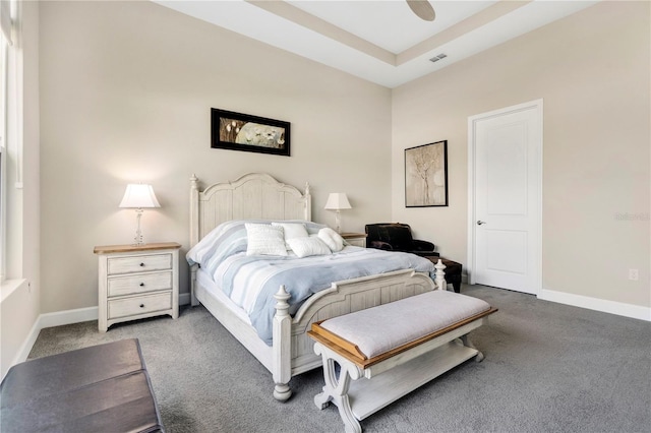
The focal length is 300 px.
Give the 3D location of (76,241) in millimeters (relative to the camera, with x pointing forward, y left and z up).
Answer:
(2816, 2312, -232)

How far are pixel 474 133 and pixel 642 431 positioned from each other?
11.7 feet

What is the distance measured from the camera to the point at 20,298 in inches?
81.4

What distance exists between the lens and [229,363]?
2.08 m

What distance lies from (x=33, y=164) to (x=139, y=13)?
1811mm

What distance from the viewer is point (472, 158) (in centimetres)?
422

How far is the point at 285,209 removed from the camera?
3961 millimetres

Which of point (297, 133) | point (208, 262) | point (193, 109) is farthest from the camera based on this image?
point (297, 133)

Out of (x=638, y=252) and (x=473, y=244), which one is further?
(x=473, y=244)

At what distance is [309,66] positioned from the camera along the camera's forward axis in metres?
4.30

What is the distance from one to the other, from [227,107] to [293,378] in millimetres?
3031

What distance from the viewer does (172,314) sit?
9.45 ft

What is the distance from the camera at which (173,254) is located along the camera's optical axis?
287 centimetres

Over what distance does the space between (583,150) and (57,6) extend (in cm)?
531

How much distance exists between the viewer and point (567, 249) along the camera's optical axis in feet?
11.1

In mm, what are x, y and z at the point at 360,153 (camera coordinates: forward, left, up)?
(4898, -567, 1011)

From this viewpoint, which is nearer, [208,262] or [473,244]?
[208,262]

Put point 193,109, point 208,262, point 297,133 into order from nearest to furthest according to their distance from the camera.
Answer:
point 208,262
point 193,109
point 297,133

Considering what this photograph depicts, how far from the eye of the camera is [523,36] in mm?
3670

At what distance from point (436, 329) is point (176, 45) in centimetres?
369

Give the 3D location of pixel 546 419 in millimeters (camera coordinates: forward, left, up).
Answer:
(1529, -1117, -1024)

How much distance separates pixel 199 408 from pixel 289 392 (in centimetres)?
48
